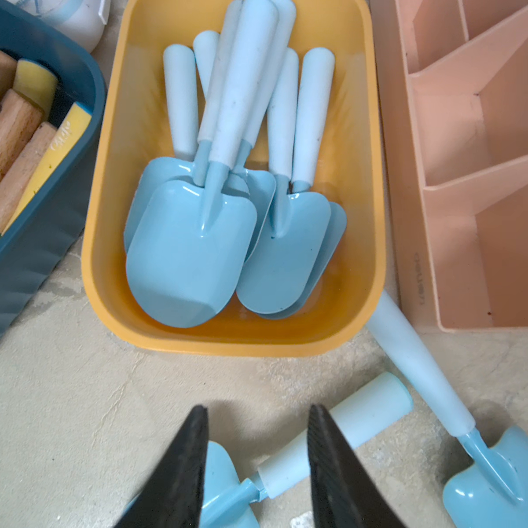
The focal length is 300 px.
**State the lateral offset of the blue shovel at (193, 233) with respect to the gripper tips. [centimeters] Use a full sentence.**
The lateral shift required before the jaws line up with the blue shovel at (193, 233) is 4.4 centimeters to the left.

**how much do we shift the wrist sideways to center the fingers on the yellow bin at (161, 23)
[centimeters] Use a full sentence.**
The lateral offset of the yellow bin at (161, 23) from the gripper fingertips is 7.6 centimeters to the left.

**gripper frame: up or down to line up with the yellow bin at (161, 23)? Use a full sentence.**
To aim directly at the yellow bin at (161, 23), the end effector must shift, in its own frame, up.

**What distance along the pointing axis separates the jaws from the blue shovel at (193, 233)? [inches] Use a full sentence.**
Looking down the gripper's axis, the fingertips are behind the blue shovel at (193, 233) by 4.7 inches.

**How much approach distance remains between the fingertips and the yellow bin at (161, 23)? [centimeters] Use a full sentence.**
The forward offset of the yellow bin at (161, 23) from the gripper's fingertips along the gripper's axis is 21.8 centimeters.

